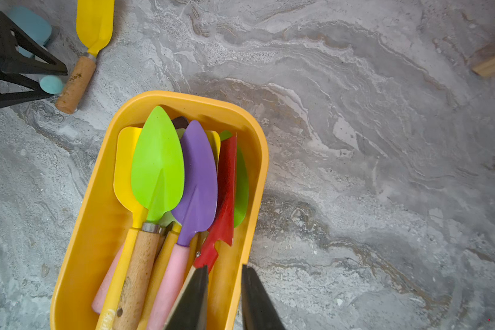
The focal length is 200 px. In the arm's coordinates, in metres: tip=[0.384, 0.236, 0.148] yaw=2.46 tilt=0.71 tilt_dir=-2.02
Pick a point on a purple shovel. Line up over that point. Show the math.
Purple shovel: at (194, 211)
Spot straight below the gripper: (244, 251)
Error right in the image ≈ -0.050 m
Error up in the image ≈ 0.029 m
Image right, in the arm's axes = (cos(yaw), sin(yaw)) = (cos(2.46), sin(2.46)) = (-0.777, 0.630)
Image up, in the arm's axes = (-sin(yaw), cos(yaw)) = (-0.630, -0.777)
Move = error right × image right + error up × image up = -0.050 × (-0.777, 0.630) + 0.029 × (-0.630, -0.777) = (0.021, -0.054) m
New position = tip + move = (0.384, 0.236) + (0.021, -0.054) = (0.405, 0.182) m
Length of the move = √(0.021² + (-0.054)²) = 0.058 m
Lined up already (within 0.02 m)? 0.058 ≥ 0.02, so no
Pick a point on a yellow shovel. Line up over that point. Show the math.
Yellow shovel: at (94, 21)
Spot straight below the gripper: (244, 251)
Error right in the image ≈ -0.228 m
Error up in the image ≈ 0.293 m
Image right, in the arm's axes = (cos(yaw), sin(yaw)) = (cos(2.46), sin(2.46)) = (-0.777, 0.630)
Image up, in the arm's axes = (-sin(yaw), cos(yaw)) = (-0.630, -0.777)
Move = error right × image right + error up × image up = -0.228 × (-0.777, 0.630) + 0.293 × (-0.630, -0.777) = (-0.007, -0.371) m
New position = tip + move = (0.384, 0.236) + (-0.007, -0.371) = (0.377, -0.135) m
Length of the move = √((-0.007)² + (-0.371)²) = 0.371 m
Lined up already (within 0.02 m)? 0.371 ≥ 0.02, so no
